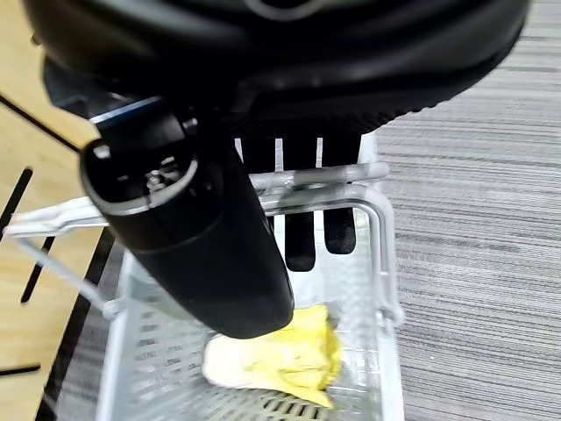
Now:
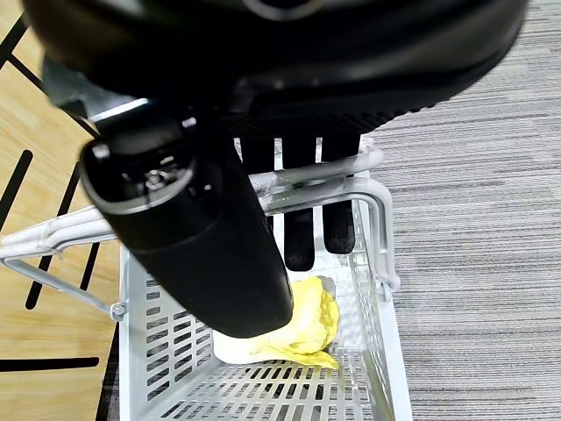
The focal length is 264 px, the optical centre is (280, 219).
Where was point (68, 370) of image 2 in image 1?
[7, 375]
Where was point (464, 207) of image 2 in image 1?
[461, 269]
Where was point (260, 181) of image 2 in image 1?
moved
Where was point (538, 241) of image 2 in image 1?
[539, 331]
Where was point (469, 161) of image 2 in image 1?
[485, 212]
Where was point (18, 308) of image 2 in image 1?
out of view
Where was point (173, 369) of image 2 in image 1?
out of view
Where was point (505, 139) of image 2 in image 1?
[539, 190]
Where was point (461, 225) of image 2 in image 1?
[452, 291]
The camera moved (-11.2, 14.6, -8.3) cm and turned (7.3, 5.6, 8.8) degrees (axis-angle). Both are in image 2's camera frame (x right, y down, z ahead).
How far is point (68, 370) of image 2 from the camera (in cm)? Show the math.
In image 1: (7, 375)
Lens distortion: too large to triangulate
Depth ≈ 45.1 cm
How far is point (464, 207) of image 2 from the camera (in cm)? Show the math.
In image 1: (461, 269)
Lens distortion: small
Corrected for the turn = (461, 269) rotated by (-7.3, -5.6, -8.8) degrees = (437, 275)
Parallax in y = 275 - 207 = 68 px
Pixels from centre = 275 - 219 = 56 px
Depth = (focal length × move down - pixels from centre × move ahead) / parallax = (264 × 14.6 - 56 × (-8.3)) / 68 = (3854.4 - (-464.8)) / 68 = 4319.2 / 68 = 63.5 cm
